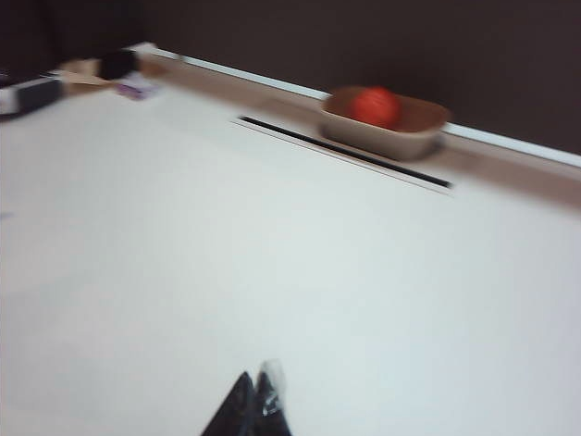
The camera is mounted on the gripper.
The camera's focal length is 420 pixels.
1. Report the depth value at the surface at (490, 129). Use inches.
around 23.1 inches
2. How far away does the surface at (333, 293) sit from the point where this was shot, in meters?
around 0.398 meters
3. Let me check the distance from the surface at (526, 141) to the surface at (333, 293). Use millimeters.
around 369 millimeters
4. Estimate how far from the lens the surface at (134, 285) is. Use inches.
around 16.4 inches
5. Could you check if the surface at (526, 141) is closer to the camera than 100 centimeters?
yes
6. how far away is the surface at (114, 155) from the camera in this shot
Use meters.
around 0.630 meters
